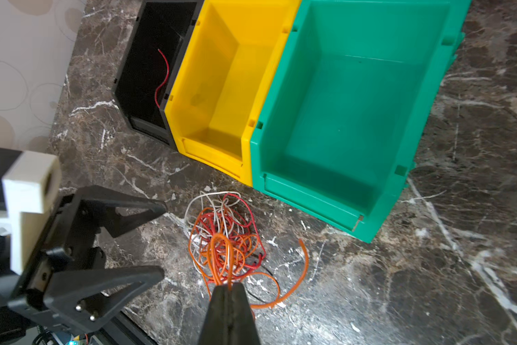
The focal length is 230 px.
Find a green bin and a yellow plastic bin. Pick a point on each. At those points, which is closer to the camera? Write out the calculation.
Green bin: at (368, 55), depth ≈ 24.4 cm
Yellow plastic bin: at (230, 60), depth ≈ 33.0 cm
Compare the depths: 24.4 < 33.0
Answer: green bin
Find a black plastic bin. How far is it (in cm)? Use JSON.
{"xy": [166, 17], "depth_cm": 34.5}
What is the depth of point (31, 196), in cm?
15.0
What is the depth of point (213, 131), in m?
0.331
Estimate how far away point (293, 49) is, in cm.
21.0
